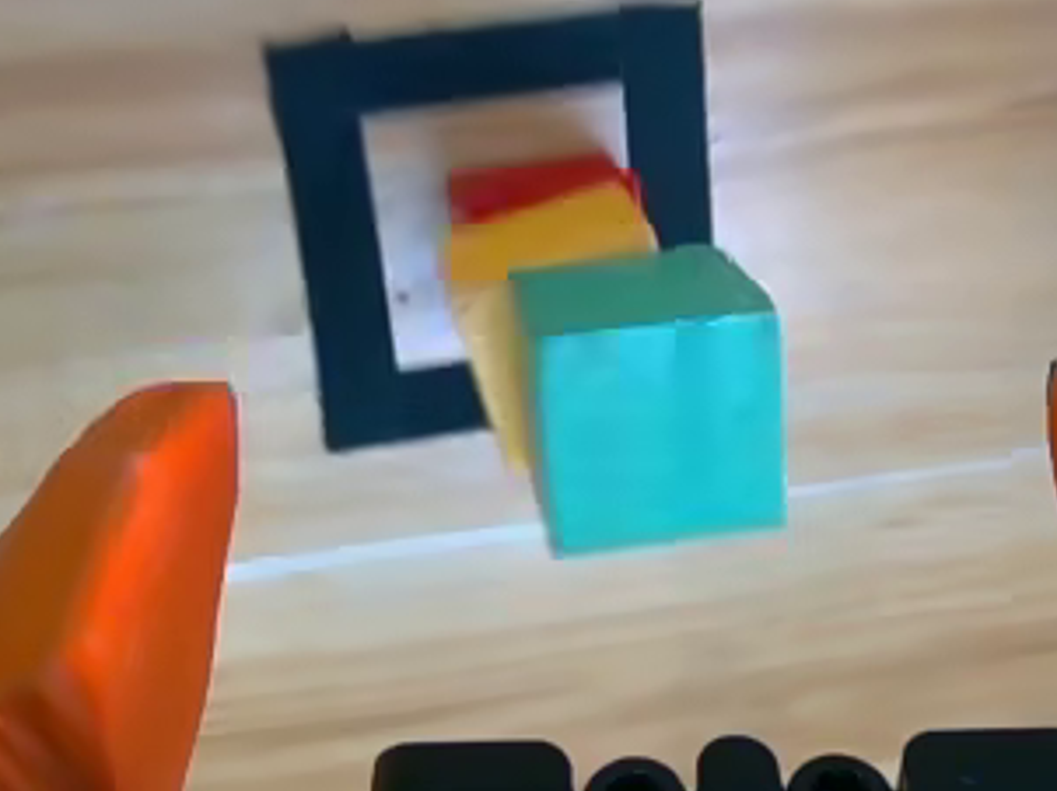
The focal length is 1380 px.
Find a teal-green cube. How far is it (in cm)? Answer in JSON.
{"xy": [652, 351], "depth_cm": 22.3}
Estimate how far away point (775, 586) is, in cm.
37.7
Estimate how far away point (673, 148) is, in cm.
33.6
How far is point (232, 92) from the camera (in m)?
0.319
